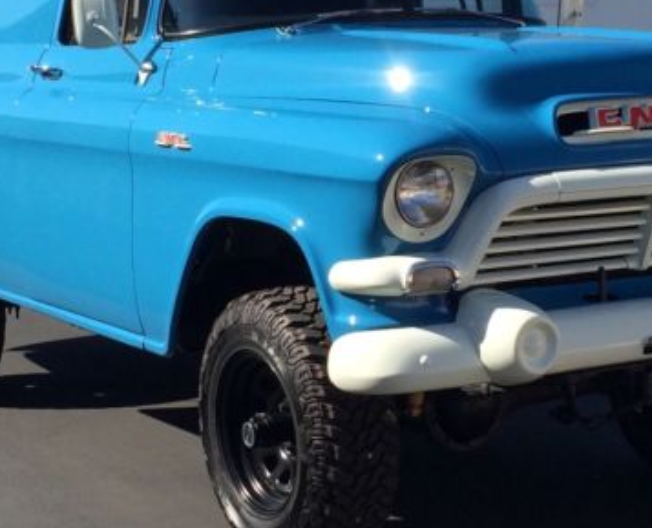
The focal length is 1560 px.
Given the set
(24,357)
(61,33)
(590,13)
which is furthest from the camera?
(590,13)

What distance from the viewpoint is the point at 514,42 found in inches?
195

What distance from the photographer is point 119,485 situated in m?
5.81

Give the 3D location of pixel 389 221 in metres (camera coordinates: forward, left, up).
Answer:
(4.31, -0.18, 0.12)

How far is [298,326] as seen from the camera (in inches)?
183

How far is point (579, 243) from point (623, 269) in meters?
0.21

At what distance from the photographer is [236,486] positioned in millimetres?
5052

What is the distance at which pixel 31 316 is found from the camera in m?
9.22

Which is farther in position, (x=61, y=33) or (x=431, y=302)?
(x=61, y=33)

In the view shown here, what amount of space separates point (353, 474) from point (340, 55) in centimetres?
129

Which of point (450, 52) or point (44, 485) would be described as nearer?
point (450, 52)

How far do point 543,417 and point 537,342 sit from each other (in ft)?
8.11

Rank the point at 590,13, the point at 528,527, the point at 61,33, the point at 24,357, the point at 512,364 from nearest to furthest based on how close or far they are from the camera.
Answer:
the point at 512,364, the point at 528,527, the point at 61,33, the point at 24,357, the point at 590,13

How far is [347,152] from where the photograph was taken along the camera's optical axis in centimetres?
439

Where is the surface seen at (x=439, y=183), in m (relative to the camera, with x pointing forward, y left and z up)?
(4.35, -0.32, 0.22)

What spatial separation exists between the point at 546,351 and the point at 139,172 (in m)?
1.76

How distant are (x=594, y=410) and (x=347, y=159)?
2776mm

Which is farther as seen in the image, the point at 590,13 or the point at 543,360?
the point at 590,13

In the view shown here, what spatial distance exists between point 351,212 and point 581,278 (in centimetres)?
77

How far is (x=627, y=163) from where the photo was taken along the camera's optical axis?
4.59m

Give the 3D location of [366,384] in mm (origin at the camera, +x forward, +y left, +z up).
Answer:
(4239, -109, -324)

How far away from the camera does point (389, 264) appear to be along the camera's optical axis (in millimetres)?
4246

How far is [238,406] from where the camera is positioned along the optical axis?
16.7 feet
